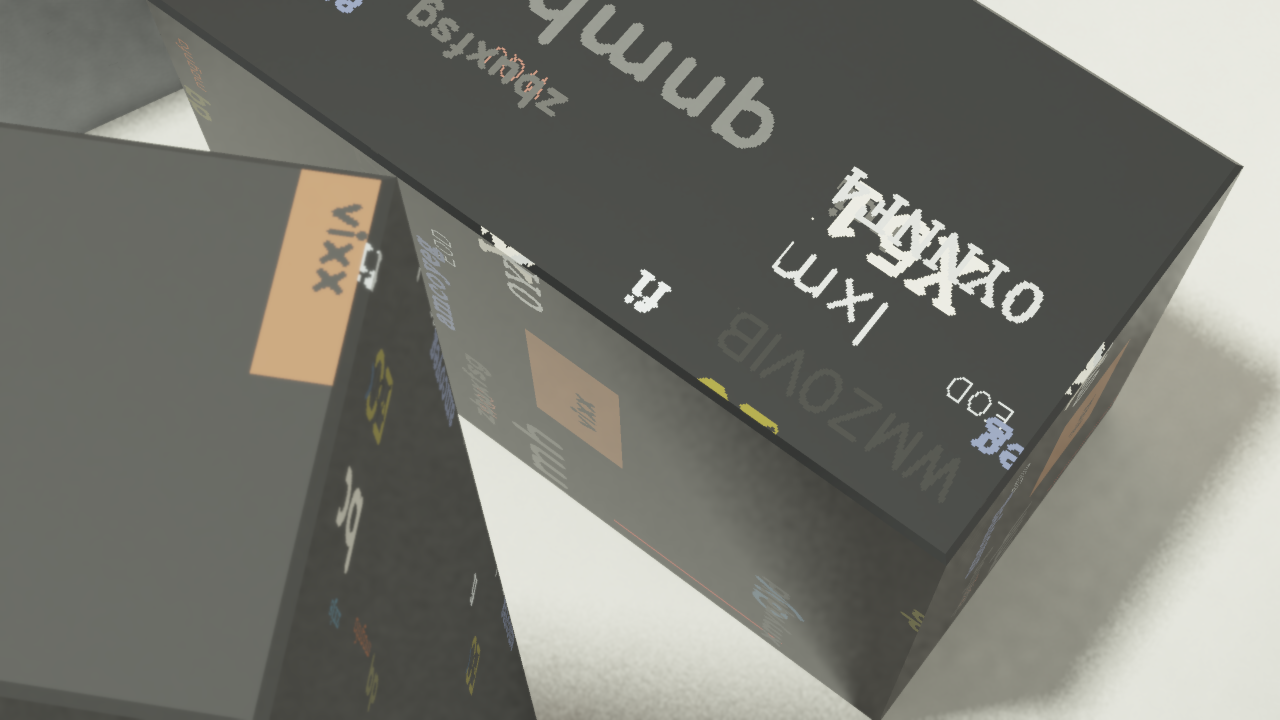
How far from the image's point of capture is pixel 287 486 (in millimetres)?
126

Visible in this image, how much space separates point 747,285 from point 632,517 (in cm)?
6.8

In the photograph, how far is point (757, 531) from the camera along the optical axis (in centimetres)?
25.9

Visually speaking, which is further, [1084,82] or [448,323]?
[448,323]

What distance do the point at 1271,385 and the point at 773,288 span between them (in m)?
0.116

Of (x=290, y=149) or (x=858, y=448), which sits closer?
(x=858, y=448)

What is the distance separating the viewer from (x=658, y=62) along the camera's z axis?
0.247m

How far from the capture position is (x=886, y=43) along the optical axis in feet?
0.812

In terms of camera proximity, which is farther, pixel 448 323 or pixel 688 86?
pixel 448 323

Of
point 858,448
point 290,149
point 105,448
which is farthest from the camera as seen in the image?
point 290,149

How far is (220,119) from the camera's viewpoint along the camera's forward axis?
0.272m

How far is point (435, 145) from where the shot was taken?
0.797ft

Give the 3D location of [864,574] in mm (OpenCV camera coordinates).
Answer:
(27, 26, 244)

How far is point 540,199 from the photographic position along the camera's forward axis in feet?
0.787

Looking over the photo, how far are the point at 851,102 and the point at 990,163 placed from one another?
1.8cm

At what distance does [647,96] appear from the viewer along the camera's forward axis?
0.245 meters

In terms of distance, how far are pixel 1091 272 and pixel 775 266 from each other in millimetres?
37

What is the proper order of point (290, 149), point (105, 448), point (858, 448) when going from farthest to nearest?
1. point (290, 149)
2. point (858, 448)
3. point (105, 448)

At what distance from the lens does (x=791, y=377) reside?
0.231m

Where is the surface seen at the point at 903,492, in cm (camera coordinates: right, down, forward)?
(2.9, 1.5, 22.5)

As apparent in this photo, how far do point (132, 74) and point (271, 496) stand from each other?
0.714 feet

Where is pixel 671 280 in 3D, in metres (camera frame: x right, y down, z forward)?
(0.004, -0.009, 0.236)
